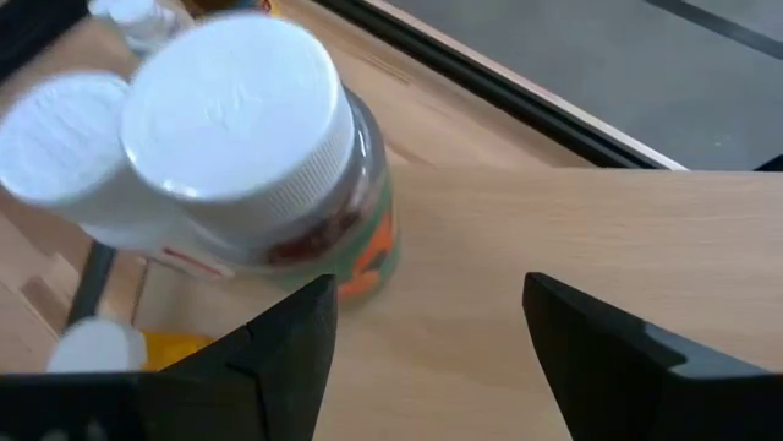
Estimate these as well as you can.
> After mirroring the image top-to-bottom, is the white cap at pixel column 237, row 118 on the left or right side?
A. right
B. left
B.
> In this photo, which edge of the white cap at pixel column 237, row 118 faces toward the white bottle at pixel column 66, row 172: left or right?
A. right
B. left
B.
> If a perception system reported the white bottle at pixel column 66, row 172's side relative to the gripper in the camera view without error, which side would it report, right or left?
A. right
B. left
B.
